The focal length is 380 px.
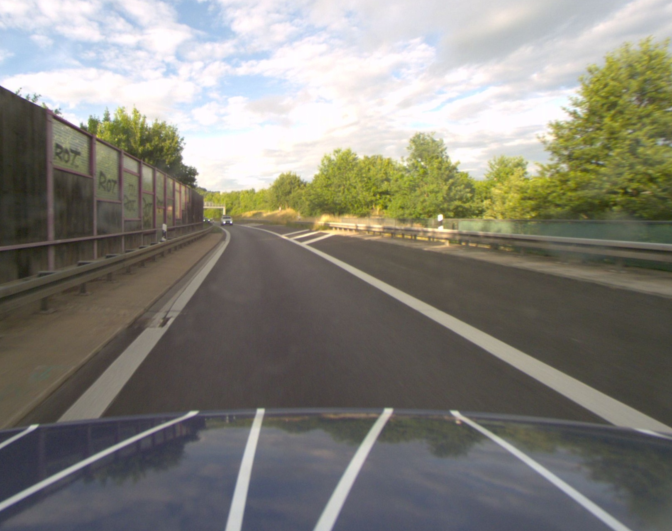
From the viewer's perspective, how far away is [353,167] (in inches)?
1832

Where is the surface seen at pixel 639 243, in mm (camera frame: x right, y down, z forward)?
(6026, -553, 9208)

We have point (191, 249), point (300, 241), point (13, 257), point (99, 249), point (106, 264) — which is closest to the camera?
point (13, 257)

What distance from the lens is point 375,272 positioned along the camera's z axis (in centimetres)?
958

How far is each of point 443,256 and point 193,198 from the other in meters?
17.2

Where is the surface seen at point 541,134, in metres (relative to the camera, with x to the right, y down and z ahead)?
(7.14, -4.79, 14.90)

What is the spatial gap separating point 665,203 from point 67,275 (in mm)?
15448

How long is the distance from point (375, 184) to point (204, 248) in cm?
4598

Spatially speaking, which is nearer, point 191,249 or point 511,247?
point 511,247

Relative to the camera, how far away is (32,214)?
5.35 m

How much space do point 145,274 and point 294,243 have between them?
9049 millimetres

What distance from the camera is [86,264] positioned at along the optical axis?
24.5 feet

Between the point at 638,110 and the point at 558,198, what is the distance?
3.12 m

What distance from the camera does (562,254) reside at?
1111cm

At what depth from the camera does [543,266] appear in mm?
9804

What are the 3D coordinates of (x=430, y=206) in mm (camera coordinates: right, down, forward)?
(6909, -4787, 31331)

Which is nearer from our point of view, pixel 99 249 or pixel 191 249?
pixel 99 249

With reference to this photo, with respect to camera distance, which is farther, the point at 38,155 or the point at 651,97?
the point at 651,97

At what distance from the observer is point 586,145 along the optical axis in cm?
1362

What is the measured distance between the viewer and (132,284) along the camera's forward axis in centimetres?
826

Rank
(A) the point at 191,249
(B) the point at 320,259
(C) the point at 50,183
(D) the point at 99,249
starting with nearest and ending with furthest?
1. (C) the point at 50,183
2. (D) the point at 99,249
3. (B) the point at 320,259
4. (A) the point at 191,249

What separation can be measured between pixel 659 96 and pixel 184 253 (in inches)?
657

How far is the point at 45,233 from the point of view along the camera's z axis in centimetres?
579
